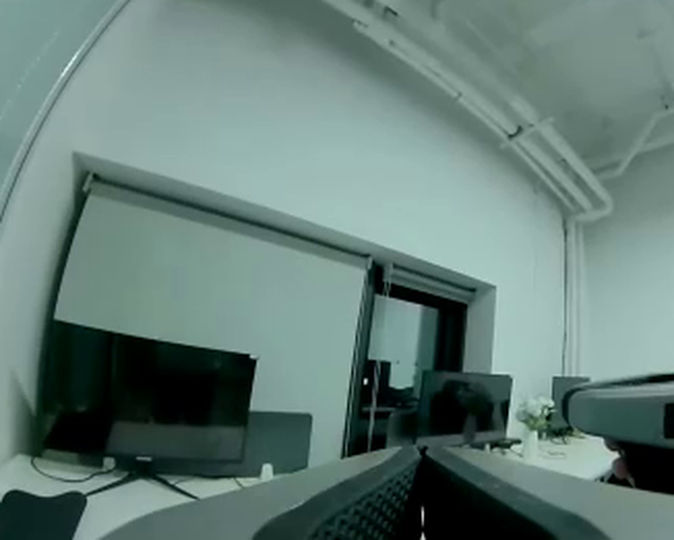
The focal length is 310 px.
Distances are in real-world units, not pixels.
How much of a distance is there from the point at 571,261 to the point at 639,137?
4.623 ft

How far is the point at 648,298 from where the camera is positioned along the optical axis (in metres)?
1.913

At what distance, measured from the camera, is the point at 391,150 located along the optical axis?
1.784m

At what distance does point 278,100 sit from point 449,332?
1826mm

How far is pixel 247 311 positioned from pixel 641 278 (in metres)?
3.237

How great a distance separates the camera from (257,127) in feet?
4.750

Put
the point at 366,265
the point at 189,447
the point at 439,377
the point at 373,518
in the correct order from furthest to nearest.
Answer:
the point at 366,265 → the point at 439,377 → the point at 189,447 → the point at 373,518

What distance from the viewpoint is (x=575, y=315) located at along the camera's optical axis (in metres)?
2.363

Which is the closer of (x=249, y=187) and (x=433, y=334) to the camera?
(x=249, y=187)

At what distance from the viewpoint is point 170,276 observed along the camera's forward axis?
1327 mm

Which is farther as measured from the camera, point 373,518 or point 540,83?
point 540,83

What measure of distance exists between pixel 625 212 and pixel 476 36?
2.248 meters

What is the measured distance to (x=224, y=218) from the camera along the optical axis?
1461 millimetres

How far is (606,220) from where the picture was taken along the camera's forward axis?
2.472m

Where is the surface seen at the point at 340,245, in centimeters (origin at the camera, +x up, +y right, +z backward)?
(13.1, 1.4, -166.9)

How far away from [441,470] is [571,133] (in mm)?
3811

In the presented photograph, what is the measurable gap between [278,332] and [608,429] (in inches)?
56.77

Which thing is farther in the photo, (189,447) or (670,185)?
(670,185)

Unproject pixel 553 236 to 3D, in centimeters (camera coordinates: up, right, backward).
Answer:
(36.4, 203.8, -252.2)

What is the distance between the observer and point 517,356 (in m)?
1.962

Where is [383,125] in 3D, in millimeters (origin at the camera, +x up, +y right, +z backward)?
(869, 247, -1788)

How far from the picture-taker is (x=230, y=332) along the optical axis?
138.6 cm

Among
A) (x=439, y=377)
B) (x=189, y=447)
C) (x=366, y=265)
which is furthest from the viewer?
(x=366, y=265)
